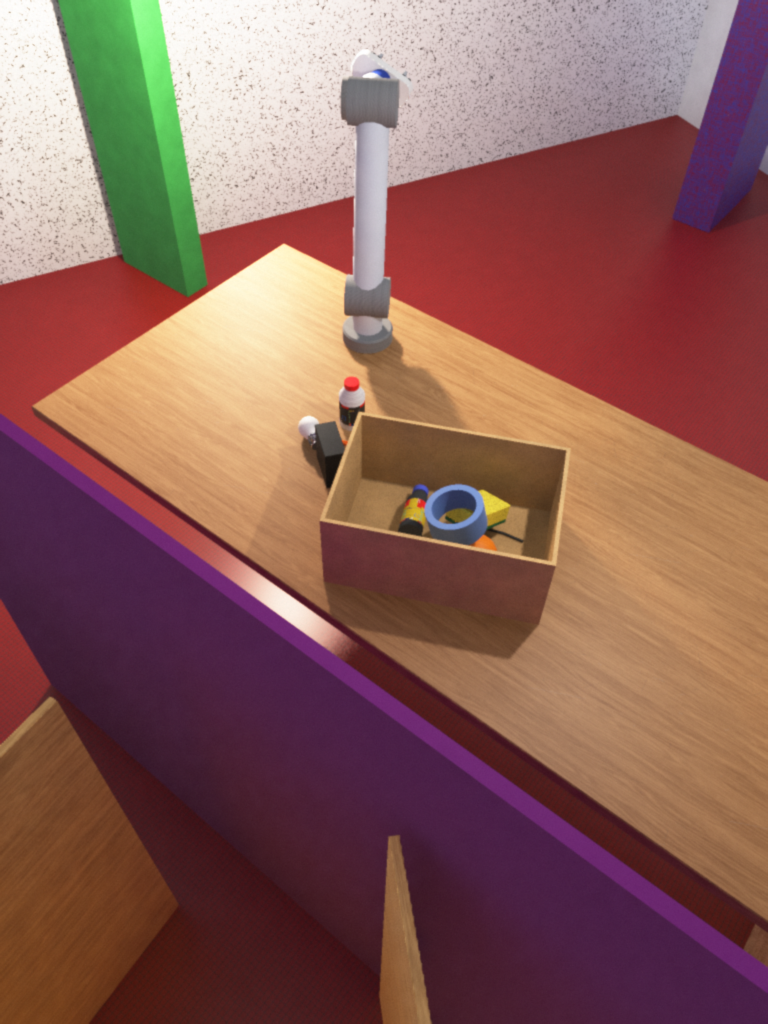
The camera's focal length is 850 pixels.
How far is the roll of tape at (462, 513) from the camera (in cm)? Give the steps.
Physical span ≈ 9.7 cm
Endpoints: (427, 522), (484, 509)
Span in the image = √((484 - 427)² + (522 - 509)²) = 58 px
Depth = focal length × physical span / span in the image = 850 × 9.7 / 58 = 142.2 cm
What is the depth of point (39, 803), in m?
1.265
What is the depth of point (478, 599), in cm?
143.5
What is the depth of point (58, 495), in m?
1.188
